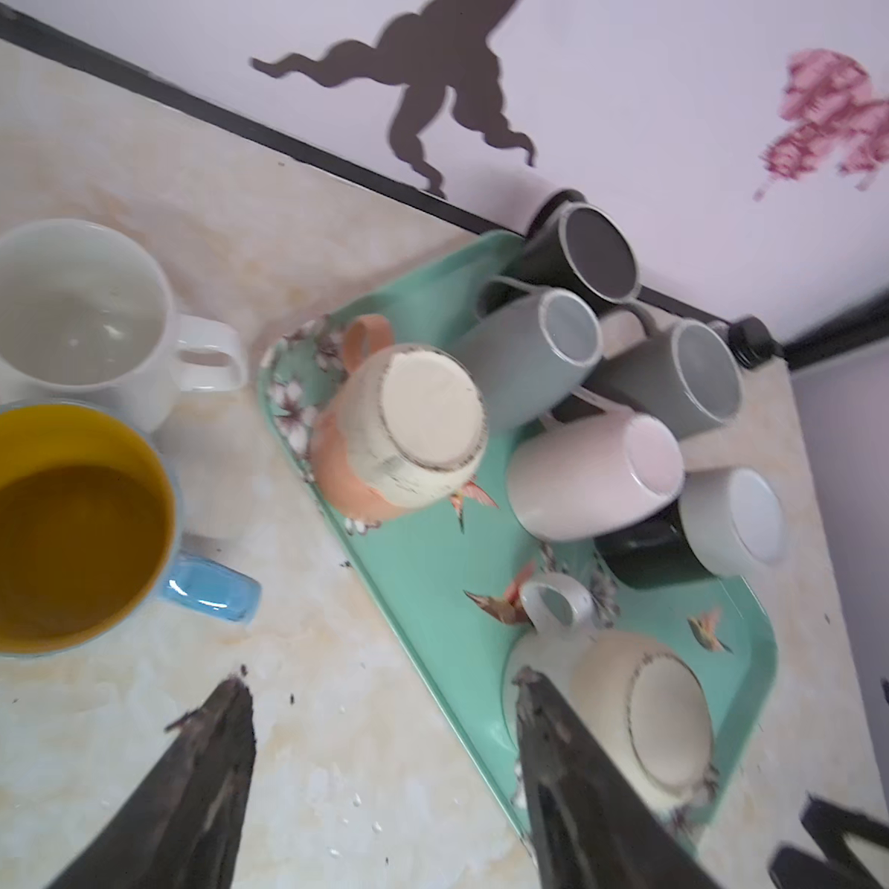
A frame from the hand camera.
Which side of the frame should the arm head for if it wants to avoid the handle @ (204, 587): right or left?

right

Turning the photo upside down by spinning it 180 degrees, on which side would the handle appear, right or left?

right

